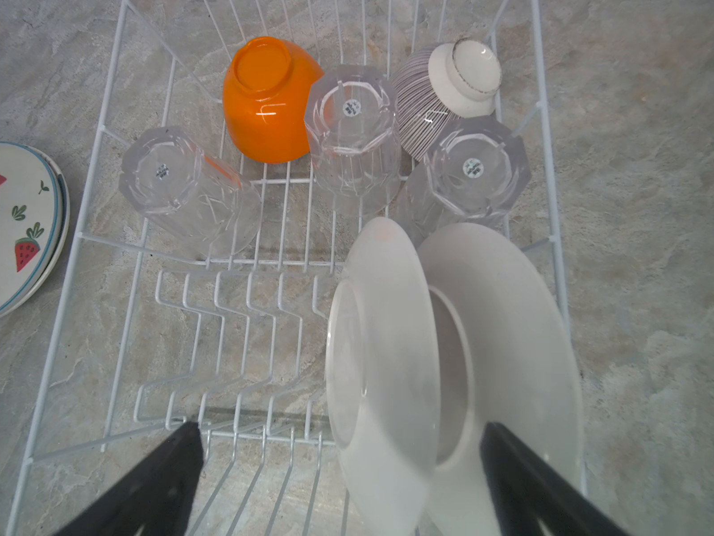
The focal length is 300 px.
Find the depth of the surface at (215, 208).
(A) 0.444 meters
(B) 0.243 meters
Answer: (B)
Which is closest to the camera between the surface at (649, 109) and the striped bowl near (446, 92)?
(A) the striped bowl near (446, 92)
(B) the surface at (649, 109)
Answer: (A)
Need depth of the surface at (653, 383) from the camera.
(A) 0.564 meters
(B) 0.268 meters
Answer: (B)
